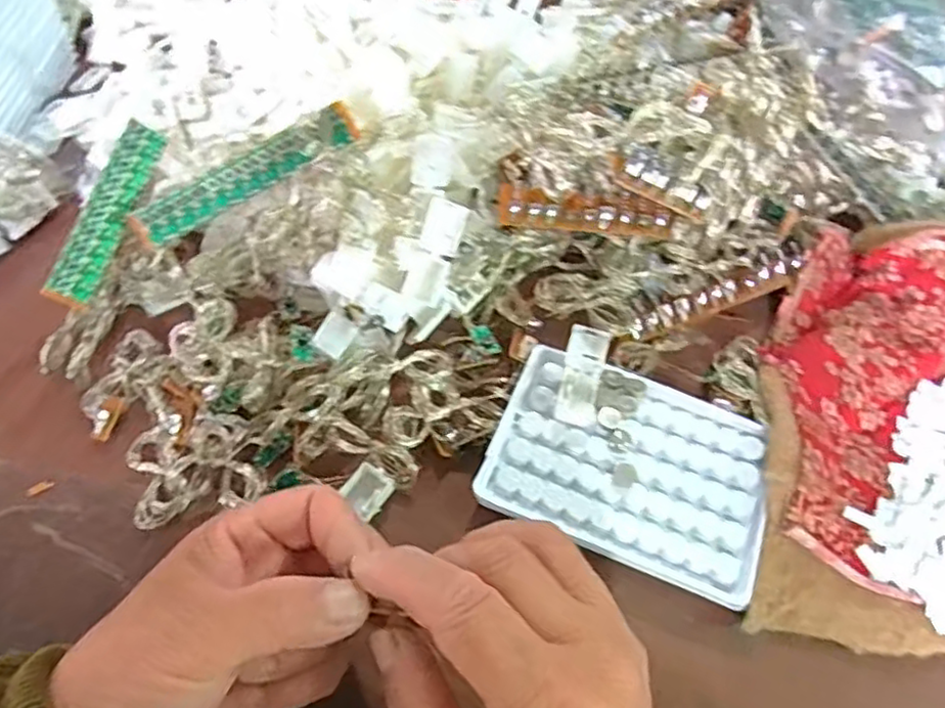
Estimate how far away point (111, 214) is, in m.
0.356
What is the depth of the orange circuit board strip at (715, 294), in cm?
37.9
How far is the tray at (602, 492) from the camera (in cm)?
32.9
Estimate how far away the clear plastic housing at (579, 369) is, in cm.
34.7
